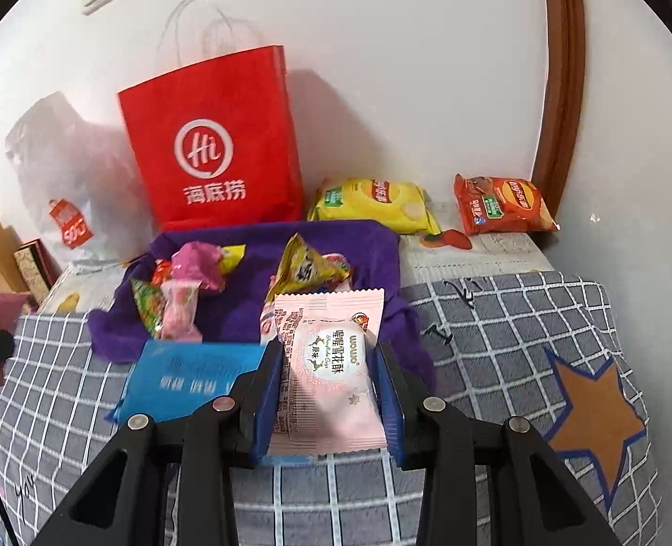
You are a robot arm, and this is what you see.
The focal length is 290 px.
- camera to the red paper bag @ (x=215, y=144) distance pls
- 322 millimeters
- How far away does the pale pink snack packet @ (x=331, y=370) sit from the point where this was shot?
- 101 millimeters
- I want to know how far the blue tissue pack @ (x=192, y=374) is from the camera.
- 192 millimeters
- From the camera's point of view, which is nearer: the surface at (x=343, y=420) or the red crisp bag @ (x=502, y=205)?
- the surface at (x=343, y=420)
- The yellow crisp bag @ (x=375, y=203) or the surface at (x=236, y=395), which one's closer?
- the surface at (x=236, y=395)
